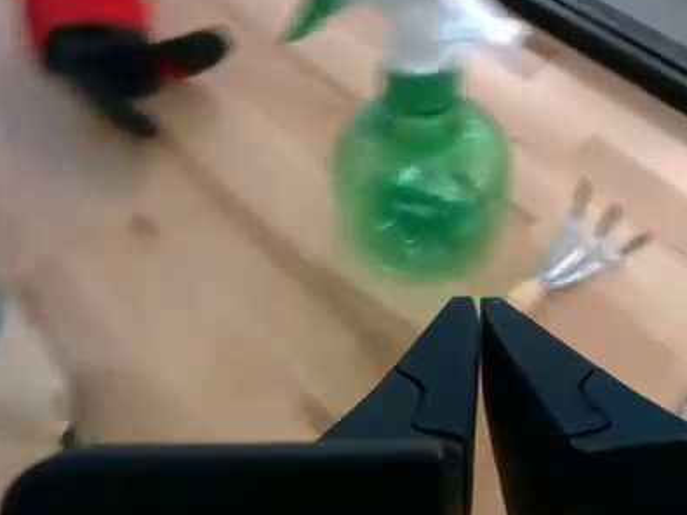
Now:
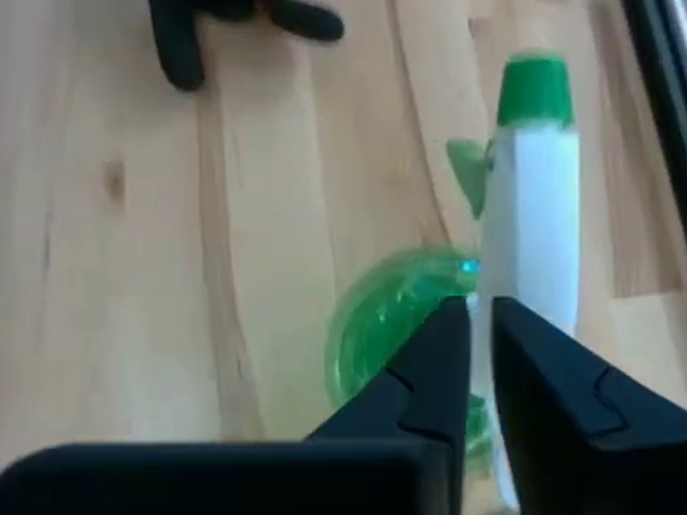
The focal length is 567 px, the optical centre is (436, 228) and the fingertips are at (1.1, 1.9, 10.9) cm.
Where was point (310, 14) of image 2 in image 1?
[195, 43]
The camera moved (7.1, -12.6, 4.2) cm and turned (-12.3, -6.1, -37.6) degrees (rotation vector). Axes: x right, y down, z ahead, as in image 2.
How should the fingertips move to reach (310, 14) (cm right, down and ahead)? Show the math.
In image 1: (195, 43)
Lens distortion: small
Without the rotation = (195, 43) rotated by (12.3, 6.1, 37.6) degrees = (451, -194)
Disparity in y = -194 - 14 = -208 px
Pixels from centre = -194 - 228 = -422 px
Depth = (focal length × move down - pixels from centre × move ahead) / disparity = (567 × (-12.6) - (-422) × 4.2) / (-208) = (-7144.2 - (-1772.4)) / (-208) = -5371.8 / (-208) = 25.8 cm
Right of the camera = (x - centre x) × depth / focal length = (310 - 436) × 25.8 / 567 = -5.7 cm
Down from the camera = (y - centre y) × depth / focal length = (14 - 228) × 25.8 / 567 = -9.7 cm
From the fingertips = (right, down, depth) - fingertips = (-5.7, -9.7, 25.8) - (1.1, 1.9, 10.9) = (-6.8, -11.6, 14.9) cm
Between the fingers? no
